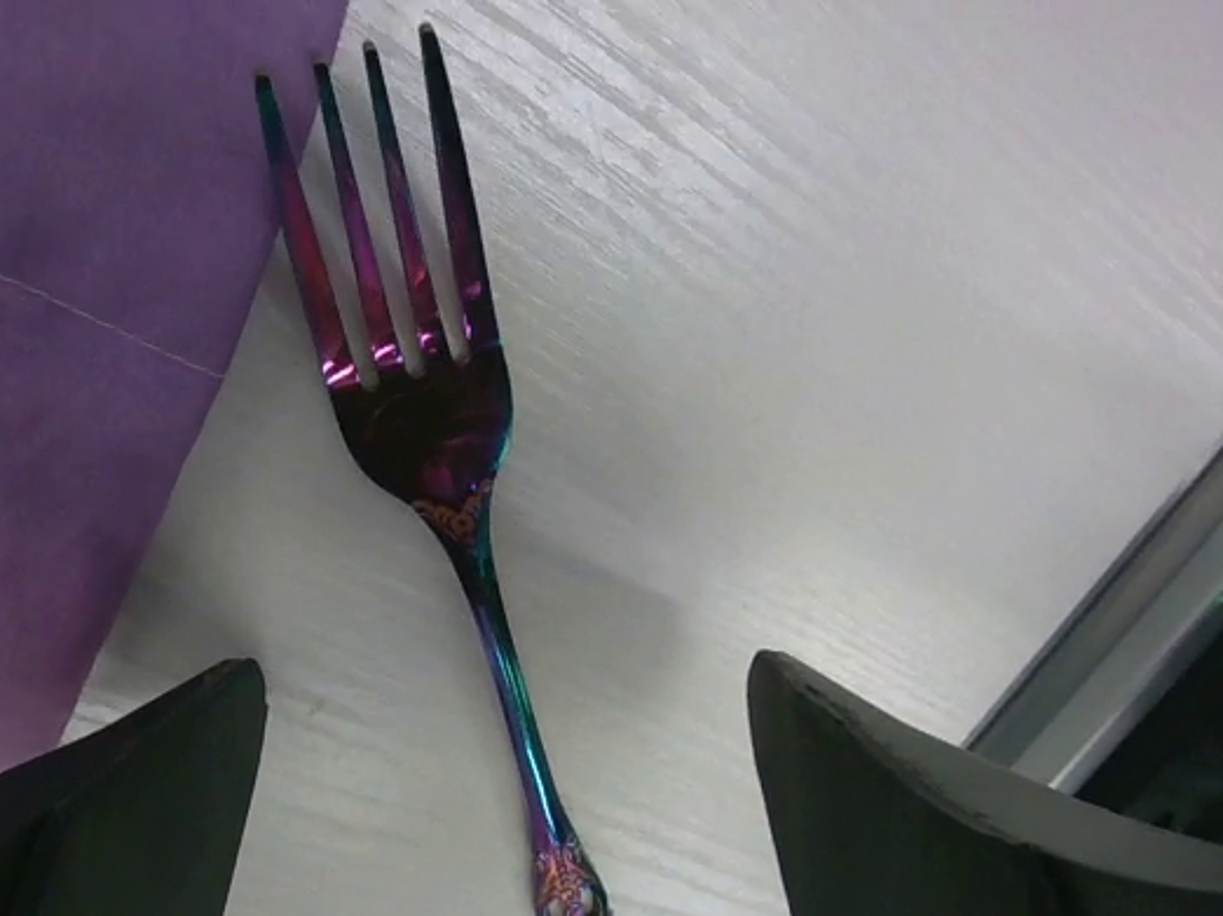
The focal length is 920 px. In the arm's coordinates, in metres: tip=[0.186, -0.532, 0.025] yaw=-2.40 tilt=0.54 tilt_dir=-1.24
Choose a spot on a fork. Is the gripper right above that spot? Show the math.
Fork: pixel (429, 434)
Spot straight below the gripper: (501, 668)
Error right in the image: about -0.011 m
Error up in the image: about 0.041 m
Image right, in the arm's axes = (cos(yaw), sin(yaw)) = (cos(-2.40), sin(-2.40)) = (-0.737, -0.675)
Image up, in the arm's axes = (-sin(yaw), cos(yaw)) = (0.675, -0.737)
Move = error right * image right + error up * image up = -0.011 * (-0.737, -0.675) + 0.041 * (0.675, -0.737) = (0.036, -0.023) m
Goal = tip + move = (0.186, -0.532) + (0.036, -0.023) = (0.222, -0.555) m
Distance to move = sqrt(0.036^2 + (-0.023)^2) = 0.043 m
Lined up (within 0.02 m)? 0.043 >= 0.02, so no
